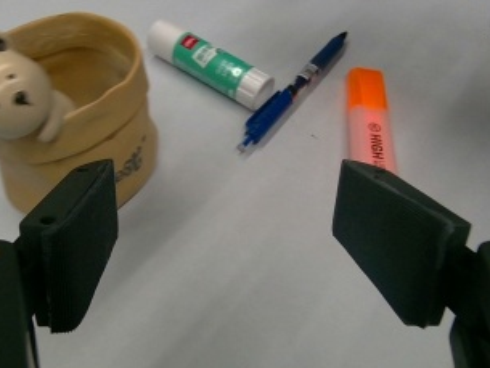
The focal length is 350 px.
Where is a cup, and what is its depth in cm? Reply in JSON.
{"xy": [66, 127], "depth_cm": 13.0}
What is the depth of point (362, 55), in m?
0.274
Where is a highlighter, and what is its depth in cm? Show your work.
Position in the image: (370, 121)
Endpoints: (346, 121), (389, 119)
Size in pixels = sqrt((389 - 346)^2 + (121 - 119)^2) = 43 px
Physical size ≈ 2.6 cm
Depth = focal length * physical size / size in pixels = 350 * 2.6 / 43 = 21.2 cm
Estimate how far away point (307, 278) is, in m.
0.176
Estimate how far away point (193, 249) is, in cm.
18.3
